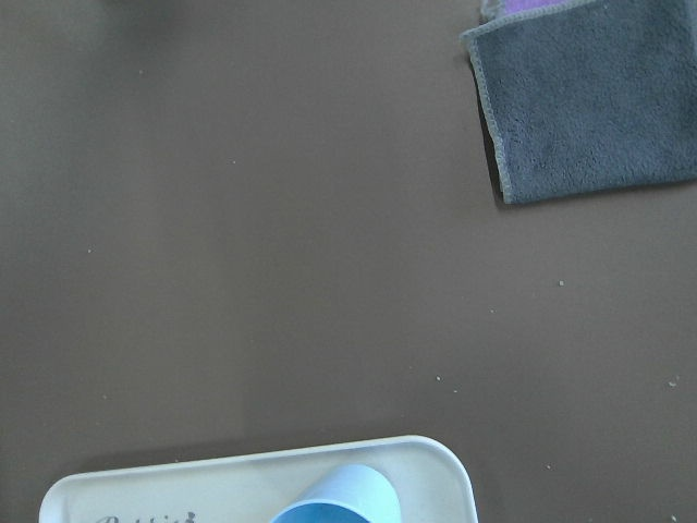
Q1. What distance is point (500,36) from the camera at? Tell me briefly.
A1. Point (500,36) appears at a camera distance of 0.313 metres.

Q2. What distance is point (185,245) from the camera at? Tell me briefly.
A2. Point (185,245) appears at a camera distance of 0.360 metres.

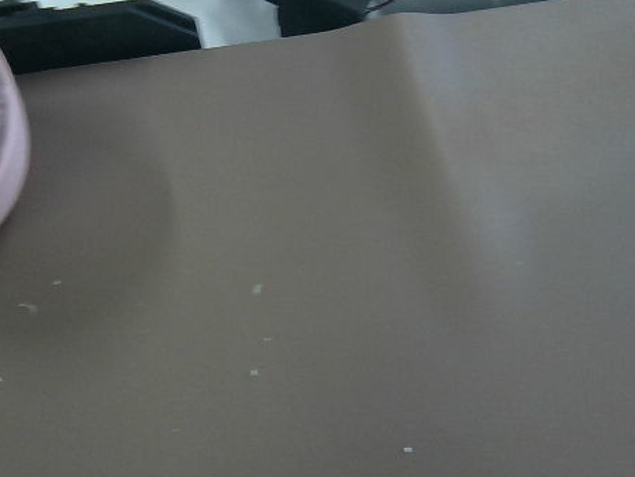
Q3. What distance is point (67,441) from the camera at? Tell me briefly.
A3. Point (67,441) appears at a camera distance of 0.435 metres.

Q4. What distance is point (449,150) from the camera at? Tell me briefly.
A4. Point (449,150) appears at a camera distance of 0.501 metres.

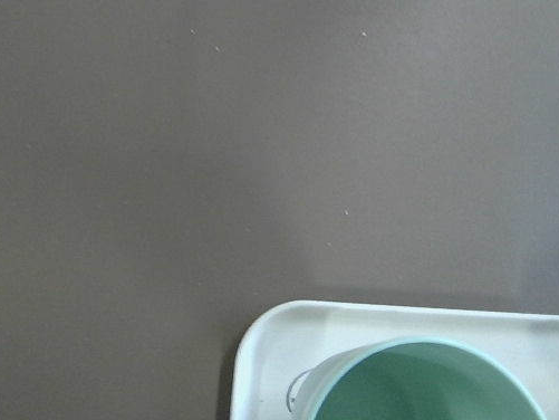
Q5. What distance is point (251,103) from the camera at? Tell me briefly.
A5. Point (251,103) appears at a camera distance of 0.255 metres.

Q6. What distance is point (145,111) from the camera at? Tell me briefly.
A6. Point (145,111) appears at a camera distance of 0.248 metres.

